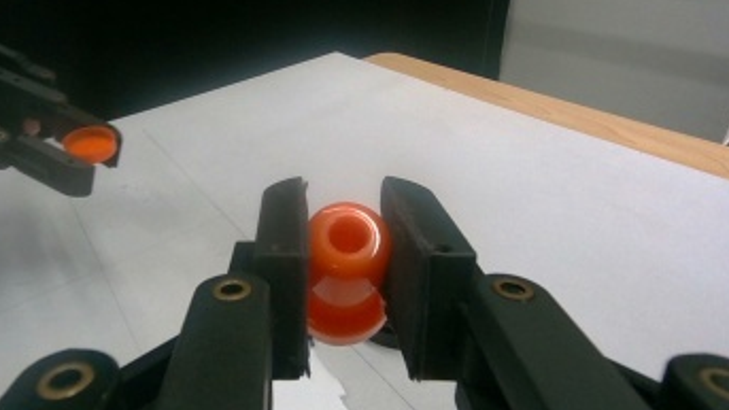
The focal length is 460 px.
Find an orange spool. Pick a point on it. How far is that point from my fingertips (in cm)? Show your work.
Where the fingertips would meet: pixel (339, 217), depth ≈ 11.2 cm
Orange spool: pixel (349, 230), depth ≈ 9.5 cm
Ahead = object depth − fingertip depth = 9.5 − 11.2 = -1.7 cm
Right of the fingertips ≈ 0.1 cm
Down from the fingertips ≈ 0.2 cm
Total distance = √(ahead² + right² + down²) = √((-1.7)² + 0.1² + 0.2²) = 1.7 cm
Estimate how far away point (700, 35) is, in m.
1.253
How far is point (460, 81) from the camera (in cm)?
56.1
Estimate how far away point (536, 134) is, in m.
0.407
